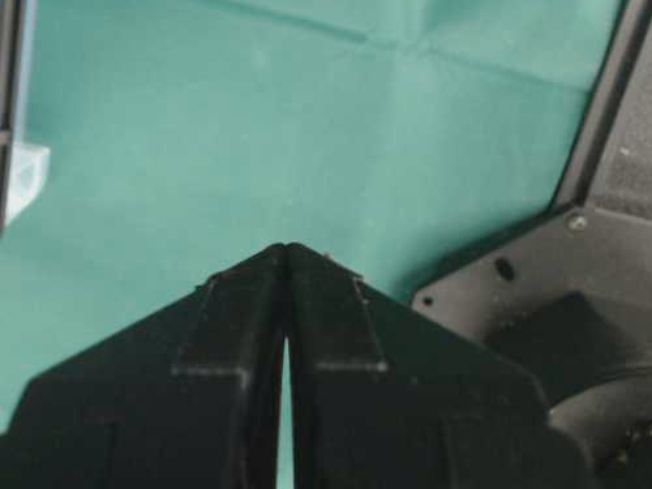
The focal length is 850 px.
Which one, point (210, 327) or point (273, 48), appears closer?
point (210, 327)

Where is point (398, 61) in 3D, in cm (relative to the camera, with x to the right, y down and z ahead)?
(3.3, -8.4, 39.1)

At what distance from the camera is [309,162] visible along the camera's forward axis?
407 mm

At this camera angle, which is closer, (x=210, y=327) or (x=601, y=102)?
(x=210, y=327)

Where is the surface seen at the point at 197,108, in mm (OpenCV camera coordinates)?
(-61, -64, 399)

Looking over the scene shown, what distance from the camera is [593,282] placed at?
0.406 m

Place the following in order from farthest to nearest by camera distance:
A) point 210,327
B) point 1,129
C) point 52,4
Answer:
point 52,4, point 1,129, point 210,327

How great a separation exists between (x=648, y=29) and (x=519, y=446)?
342 mm

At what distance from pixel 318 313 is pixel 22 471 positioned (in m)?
0.046

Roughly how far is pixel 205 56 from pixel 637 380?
233 mm

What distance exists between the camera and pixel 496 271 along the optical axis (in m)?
0.407

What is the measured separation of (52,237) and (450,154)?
20.1 centimetres

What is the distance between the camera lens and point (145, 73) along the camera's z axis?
393mm

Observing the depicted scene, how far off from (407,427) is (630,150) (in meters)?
0.352

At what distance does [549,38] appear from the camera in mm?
387

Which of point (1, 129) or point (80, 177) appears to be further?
point (80, 177)

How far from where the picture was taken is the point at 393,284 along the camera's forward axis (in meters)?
0.428

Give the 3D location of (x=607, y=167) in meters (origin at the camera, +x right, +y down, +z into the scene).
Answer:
(0.130, -0.036, 0.397)

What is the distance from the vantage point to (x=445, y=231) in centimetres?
41.9

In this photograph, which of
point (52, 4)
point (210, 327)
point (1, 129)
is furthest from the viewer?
point (52, 4)

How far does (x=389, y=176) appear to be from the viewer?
41.0cm

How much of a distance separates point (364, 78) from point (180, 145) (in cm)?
9.3

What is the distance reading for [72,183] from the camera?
1.347 feet
